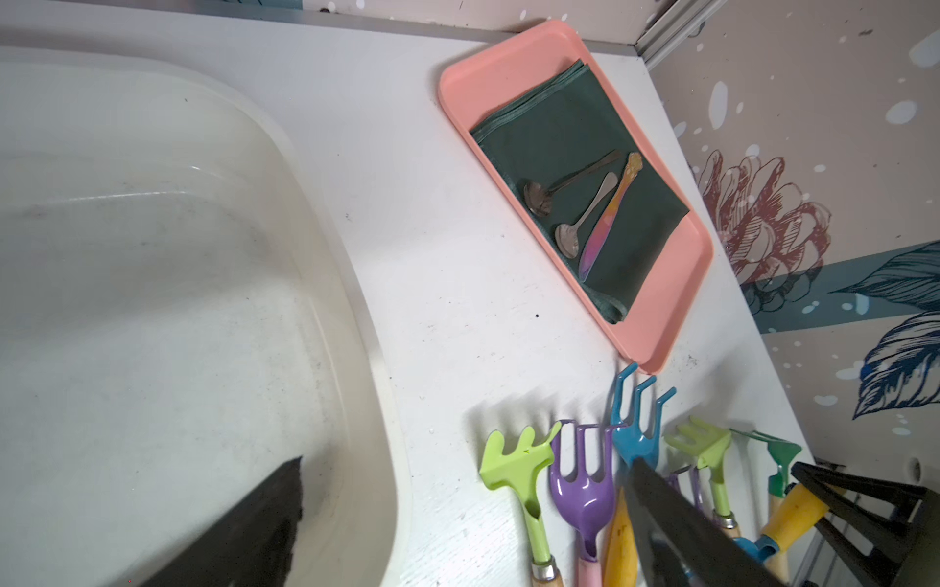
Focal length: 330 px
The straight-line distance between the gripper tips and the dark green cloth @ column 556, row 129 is 0.390 m.
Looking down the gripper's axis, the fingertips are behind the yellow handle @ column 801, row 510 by 0.114 m.
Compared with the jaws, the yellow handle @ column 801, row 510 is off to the right.
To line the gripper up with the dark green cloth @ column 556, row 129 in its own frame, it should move 0.110 m right and 0.068 m up.
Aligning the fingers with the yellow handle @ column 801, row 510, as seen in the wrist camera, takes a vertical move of 0.211 m down.
